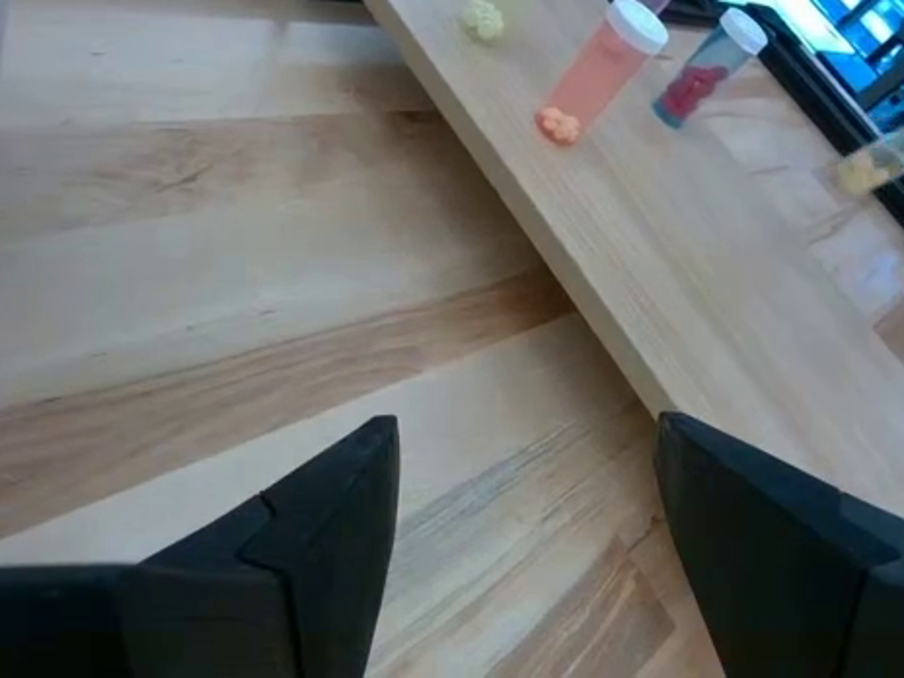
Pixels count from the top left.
Lining up the fingers on the pink bottle at (630, 36) means moving them 5.3 centimetres to the right and 8.1 centimetres up.
Projected onto the approach axis, the distance from the fingertips to the pink bottle at (630, 36) comes to 17.9 centimetres.
